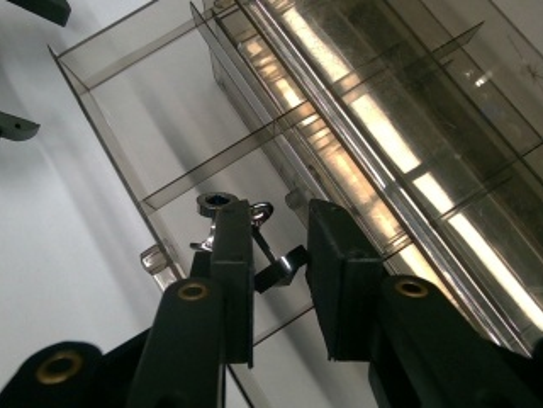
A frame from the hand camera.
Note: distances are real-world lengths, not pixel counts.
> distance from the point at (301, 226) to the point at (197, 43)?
6.1 inches
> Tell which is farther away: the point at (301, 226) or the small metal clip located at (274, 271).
The point at (301, 226)
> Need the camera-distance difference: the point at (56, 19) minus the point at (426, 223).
4.4 inches
